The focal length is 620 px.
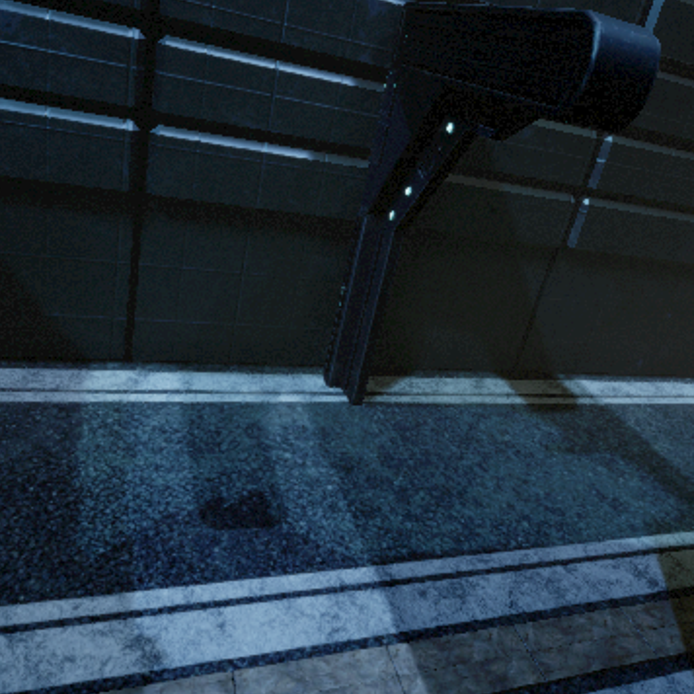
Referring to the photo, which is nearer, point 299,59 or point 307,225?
point 299,59

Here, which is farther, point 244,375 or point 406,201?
point 244,375

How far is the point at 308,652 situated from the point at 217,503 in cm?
181

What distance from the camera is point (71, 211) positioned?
7.19 m

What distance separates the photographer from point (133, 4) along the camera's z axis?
20.3 feet

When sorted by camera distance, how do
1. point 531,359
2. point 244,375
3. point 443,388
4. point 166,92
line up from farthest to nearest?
point 531,359 → point 443,388 → point 244,375 → point 166,92

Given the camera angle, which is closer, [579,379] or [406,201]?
[406,201]

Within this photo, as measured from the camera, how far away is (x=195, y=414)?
7624 millimetres

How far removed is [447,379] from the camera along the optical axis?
32.0ft

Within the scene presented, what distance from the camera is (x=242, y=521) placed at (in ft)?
20.4

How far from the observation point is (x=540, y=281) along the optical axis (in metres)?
9.60

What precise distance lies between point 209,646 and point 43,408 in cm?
356

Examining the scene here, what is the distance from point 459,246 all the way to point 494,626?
201 inches

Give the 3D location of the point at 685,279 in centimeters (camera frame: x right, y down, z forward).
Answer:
(590, -118, 1049)

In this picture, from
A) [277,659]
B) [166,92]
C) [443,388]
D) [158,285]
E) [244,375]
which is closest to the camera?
[277,659]

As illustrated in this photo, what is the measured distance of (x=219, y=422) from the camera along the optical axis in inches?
298

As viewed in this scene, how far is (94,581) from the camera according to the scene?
209 inches

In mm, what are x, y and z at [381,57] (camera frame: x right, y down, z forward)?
(411, -3377, 7085)

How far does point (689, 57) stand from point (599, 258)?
3072 mm

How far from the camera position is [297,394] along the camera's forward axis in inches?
333

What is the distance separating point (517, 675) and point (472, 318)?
5404 millimetres

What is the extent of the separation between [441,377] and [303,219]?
11.3ft

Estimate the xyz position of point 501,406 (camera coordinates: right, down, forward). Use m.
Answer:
(2.35, 0.87, 9.30)
